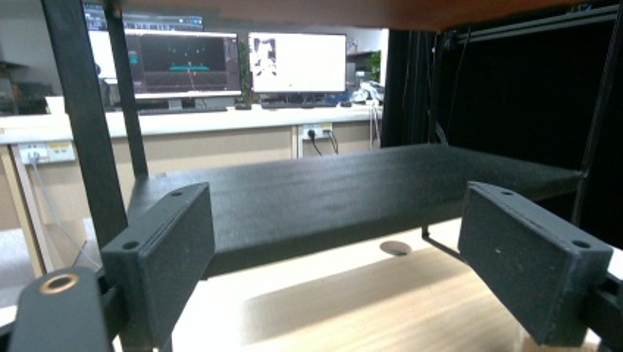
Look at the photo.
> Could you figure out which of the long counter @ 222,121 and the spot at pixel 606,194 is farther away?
The long counter @ 222,121
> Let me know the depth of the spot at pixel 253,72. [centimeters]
167.1 cm
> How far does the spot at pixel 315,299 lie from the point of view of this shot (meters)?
0.314 m
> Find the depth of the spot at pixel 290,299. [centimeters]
31.4 cm
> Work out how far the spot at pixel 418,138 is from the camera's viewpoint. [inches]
57.1 in
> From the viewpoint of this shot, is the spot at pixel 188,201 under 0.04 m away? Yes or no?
No
